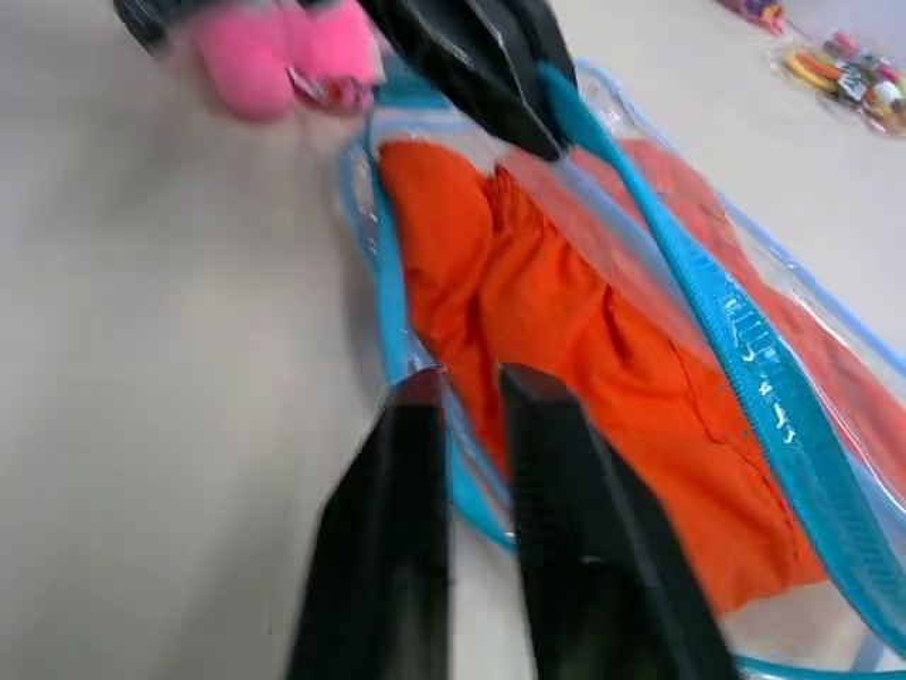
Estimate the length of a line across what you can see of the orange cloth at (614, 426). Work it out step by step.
Real size: about 16.4 cm
Opposite edges: (396, 222), (787, 587)
Size in pixels = sqrt((787 - 396)^2 + (587 - 222)^2) = 535 px
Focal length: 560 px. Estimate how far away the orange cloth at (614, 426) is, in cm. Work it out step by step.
Distance from the camera = focal length * real size / size in pixels = 560 * 16.4 / 535 = 17.2 cm
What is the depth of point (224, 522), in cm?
14.4
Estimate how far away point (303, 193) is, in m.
0.23
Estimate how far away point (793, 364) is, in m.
0.10
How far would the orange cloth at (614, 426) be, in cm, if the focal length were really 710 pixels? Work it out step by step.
Distance from the camera = focal length * real size / size in pixels = 710 * 16.4 / 535 = 21.8 cm
